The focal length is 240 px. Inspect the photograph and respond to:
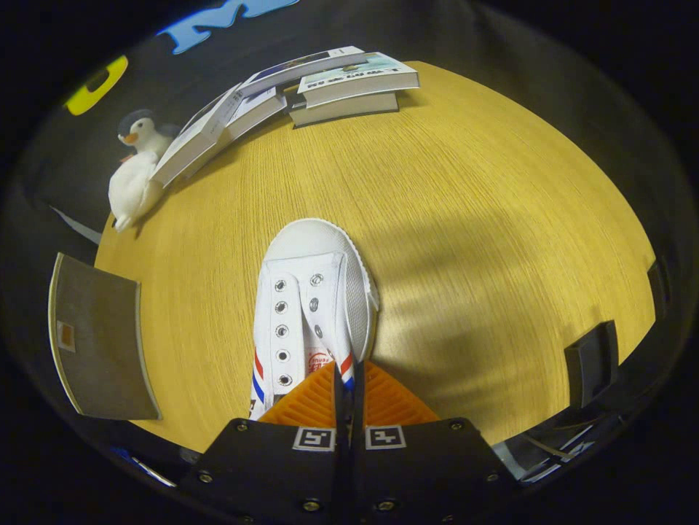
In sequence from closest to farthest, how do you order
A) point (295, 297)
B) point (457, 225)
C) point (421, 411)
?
point (421, 411) → point (295, 297) → point (457, 225)

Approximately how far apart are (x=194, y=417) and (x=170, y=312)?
0.17 meters

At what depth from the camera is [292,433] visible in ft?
0.20

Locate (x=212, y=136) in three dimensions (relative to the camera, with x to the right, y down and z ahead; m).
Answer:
(-0.204, -0.218, 0.266)

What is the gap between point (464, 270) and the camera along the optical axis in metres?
0.17

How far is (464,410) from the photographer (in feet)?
0.45

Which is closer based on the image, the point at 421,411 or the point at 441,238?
the point at 421,411

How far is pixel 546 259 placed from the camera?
0.496 ft

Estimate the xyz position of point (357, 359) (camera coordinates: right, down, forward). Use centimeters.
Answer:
(0.5, 6.6, 13.2)

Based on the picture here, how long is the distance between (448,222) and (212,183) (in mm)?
339

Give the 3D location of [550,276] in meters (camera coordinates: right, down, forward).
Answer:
(0.167, 0.011, 0.147)

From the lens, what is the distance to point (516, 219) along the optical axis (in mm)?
169

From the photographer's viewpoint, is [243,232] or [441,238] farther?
[243,232]

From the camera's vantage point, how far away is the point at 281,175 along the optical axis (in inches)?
10.45

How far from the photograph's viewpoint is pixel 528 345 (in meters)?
0.14

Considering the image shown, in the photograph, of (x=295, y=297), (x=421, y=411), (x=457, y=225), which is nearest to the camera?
(x=421, y=411)

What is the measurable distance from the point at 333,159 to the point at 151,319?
14.67 inches

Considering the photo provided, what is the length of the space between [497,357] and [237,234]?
0.963 feet

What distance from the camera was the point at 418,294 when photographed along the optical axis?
7.02 inches

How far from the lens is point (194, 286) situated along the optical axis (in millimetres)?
253

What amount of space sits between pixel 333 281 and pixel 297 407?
87 millimetres

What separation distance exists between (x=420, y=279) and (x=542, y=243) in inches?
4.67

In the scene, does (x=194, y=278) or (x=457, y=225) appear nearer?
(x=457, y=225)
